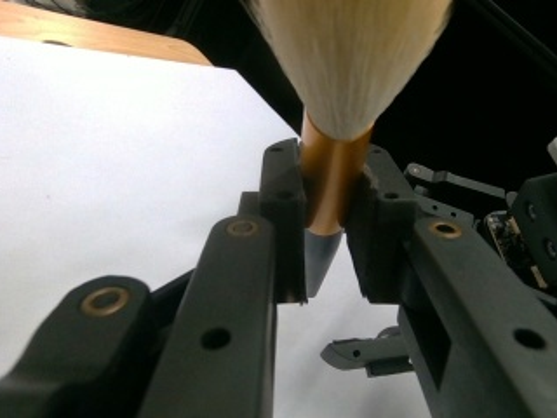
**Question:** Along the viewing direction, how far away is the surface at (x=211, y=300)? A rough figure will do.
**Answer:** 6cm.

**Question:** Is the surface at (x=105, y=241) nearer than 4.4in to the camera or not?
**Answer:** No.

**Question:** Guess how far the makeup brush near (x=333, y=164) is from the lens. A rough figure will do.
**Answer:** 9cm.

